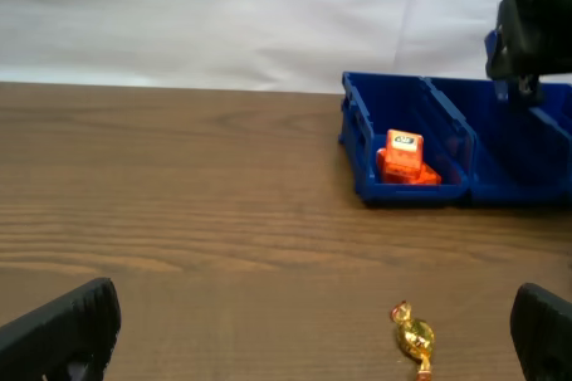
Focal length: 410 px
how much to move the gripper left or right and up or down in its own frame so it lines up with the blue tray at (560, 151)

right 8.9 inches / down 3.8 inches

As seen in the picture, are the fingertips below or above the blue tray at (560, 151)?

below

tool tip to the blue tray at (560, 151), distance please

15.2 inches

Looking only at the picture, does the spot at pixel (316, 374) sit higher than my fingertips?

no

